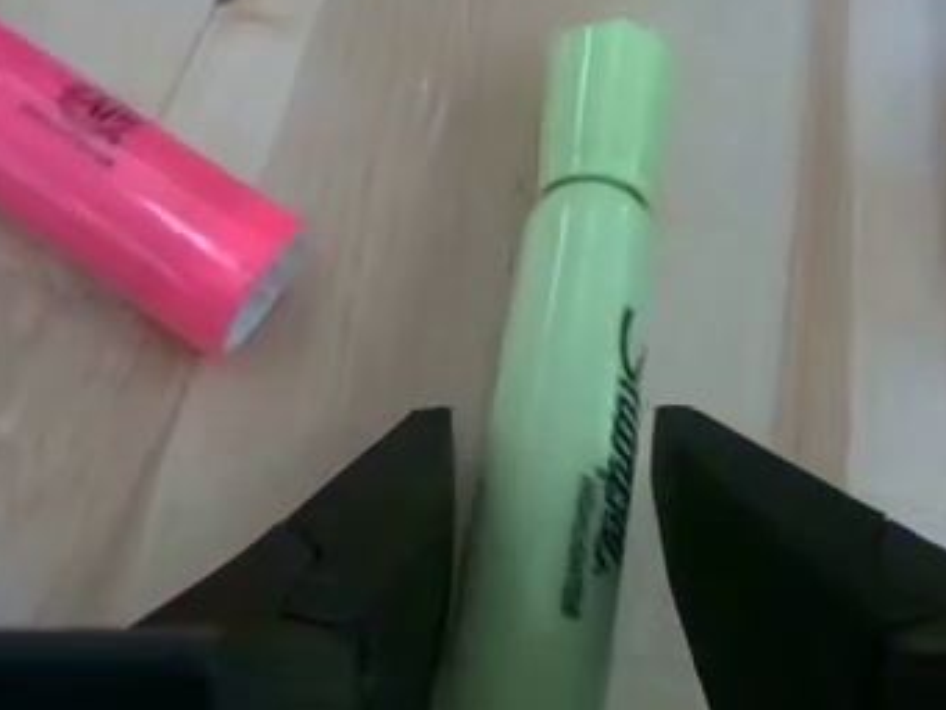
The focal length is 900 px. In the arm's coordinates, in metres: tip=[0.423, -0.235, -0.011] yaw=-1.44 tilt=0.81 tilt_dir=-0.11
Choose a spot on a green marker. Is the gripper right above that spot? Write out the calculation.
Green marker: at (522, 691)
Where the gripper would land: (560, 453)
Offset right in the image ≈ -0.010 m
Offset up in the image ≈ -0.027 m
Image right, in the arm's axes = (cos(yaw), sin(yaw)) = (cos(-1.44), sin(-1.44)) = (0.130, -0.991)
Image up, in the arm's axes = (-sin(yaw), cos(yaw)) = (0.991, 0.130)
Move = offset right × image right + offset up × image up = -0.010 × (0.130, -0.991) + (-0.027) × (0.991, 0.130) = (-0.028, 0.006) m
New position = tip + move = (0.423, -0.235) + (-0.028, 0.006) = (0.395, -0.229) m
Distance to move = √((-0.028)² + 0.006²) = 0.029 m
Lined up (within 0.02 m)? 0.029 ≥ 0.02, so no
